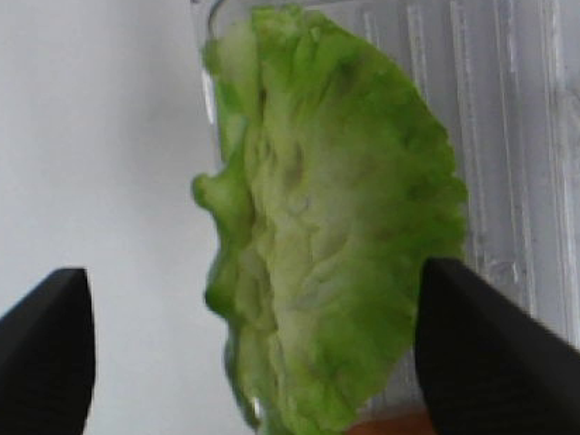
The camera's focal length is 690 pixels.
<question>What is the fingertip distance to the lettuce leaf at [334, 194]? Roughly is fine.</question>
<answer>Right now, the lettuce leaf at [334, 194] is 6 cm from the gripper tips.</answer>
